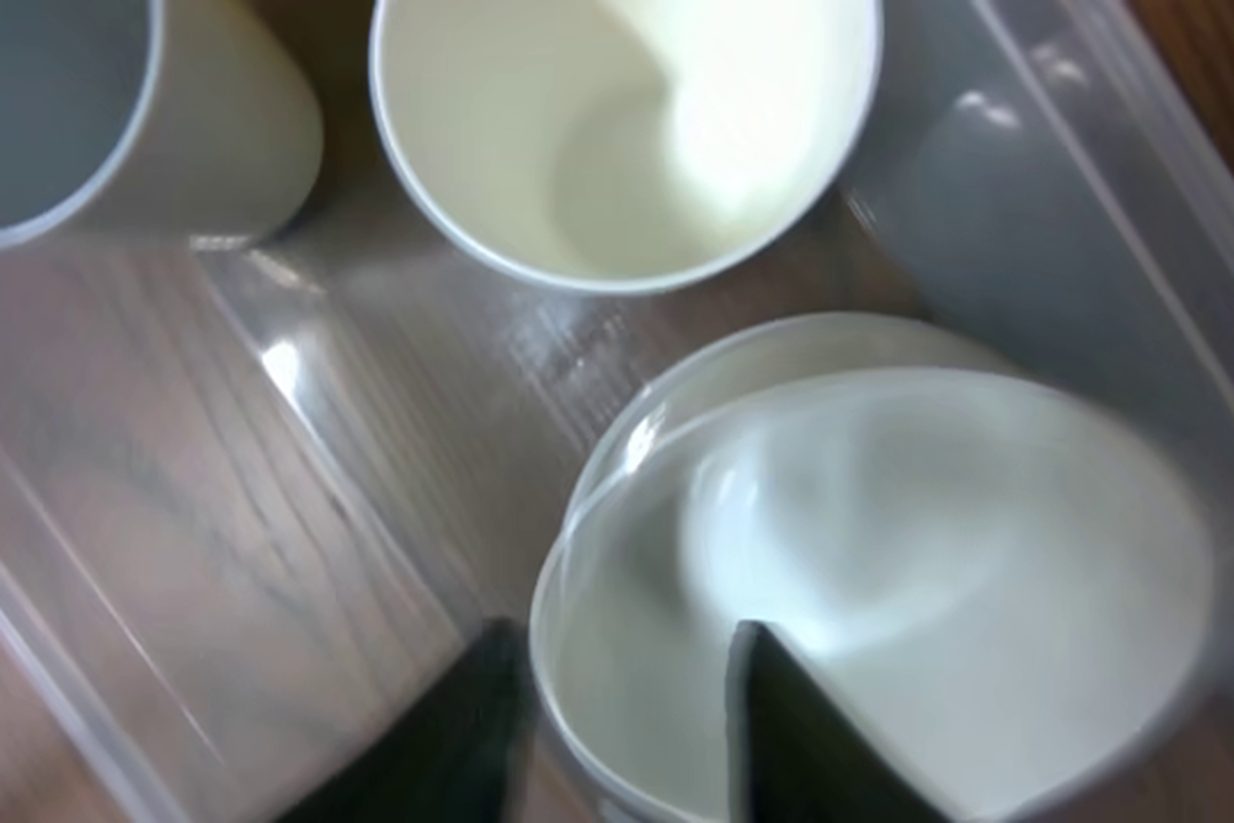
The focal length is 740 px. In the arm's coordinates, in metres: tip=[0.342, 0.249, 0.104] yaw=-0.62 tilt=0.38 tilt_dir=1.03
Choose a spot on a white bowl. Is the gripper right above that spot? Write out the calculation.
White bowl: at (620, 133)
Spot straight below the gripper: (635, 510)
Error right in the image ≈ -0.005 m
Error up in the image ≈ 0.102 m
Image right, in the arm's axes = (cos(yaw), sin(yaw)) = (cos(-0.62), sin(-0.62)) = (0.814, -0.581)
Image up, in the arm's axes = (-sin(yaw), cos(yaw)) = (0.581, 0.814)
Move = error right × image right + error up × image up = -0.005 × (0.814, -0.581) + 0.102 × (0.581, 0.814) = (0.055, 0.086) m
Goal = tip + move = (0.342, 0.249) + (0.055, 0.086) = (0.397, 0.335) m
Length of the move = √(0.055² + 0.086²) = 0.102 m
Lined up (within 0.02 m)? 0.102 ≥ 0.02, so no
